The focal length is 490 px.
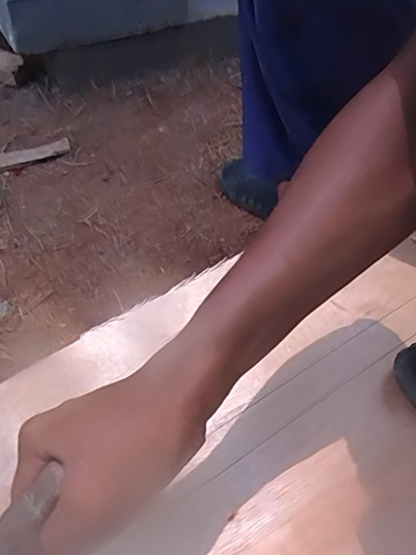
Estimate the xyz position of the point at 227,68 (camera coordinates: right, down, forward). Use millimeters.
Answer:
(43, -485, 1197)

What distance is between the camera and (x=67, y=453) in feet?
0.755

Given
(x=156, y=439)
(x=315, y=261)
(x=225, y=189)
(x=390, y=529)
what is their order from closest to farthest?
(x=156, y=439) → (x=315, y=261) → (x=390, y=529) → (x=225, y=189)

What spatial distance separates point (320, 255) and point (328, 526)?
213 mm

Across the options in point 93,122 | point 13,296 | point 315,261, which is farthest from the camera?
point 93,122

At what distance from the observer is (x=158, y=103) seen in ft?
3.576

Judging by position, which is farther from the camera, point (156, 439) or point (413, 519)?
point (413, 519)

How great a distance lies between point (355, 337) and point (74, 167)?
0.658 m

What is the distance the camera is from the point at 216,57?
1206 millimetres

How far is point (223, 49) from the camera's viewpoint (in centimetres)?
121.0

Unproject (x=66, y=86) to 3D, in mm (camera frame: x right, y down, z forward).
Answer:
(-295, -394, 1048)

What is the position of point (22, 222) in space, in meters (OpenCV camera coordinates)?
(-0.312, -0.090, 0.832)

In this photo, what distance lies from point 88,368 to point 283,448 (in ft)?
0.602

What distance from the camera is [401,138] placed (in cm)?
29.5

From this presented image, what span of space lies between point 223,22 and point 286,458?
109.7cm

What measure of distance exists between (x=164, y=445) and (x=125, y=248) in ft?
1.974

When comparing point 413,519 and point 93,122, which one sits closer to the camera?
point 413,519

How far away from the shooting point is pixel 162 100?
1093 mm

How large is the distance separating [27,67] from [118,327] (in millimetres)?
852

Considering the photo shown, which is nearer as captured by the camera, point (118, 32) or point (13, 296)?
point (13, 296)

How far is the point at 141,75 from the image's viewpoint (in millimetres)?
1112

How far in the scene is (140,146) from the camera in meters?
0.994

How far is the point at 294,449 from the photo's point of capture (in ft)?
1.308
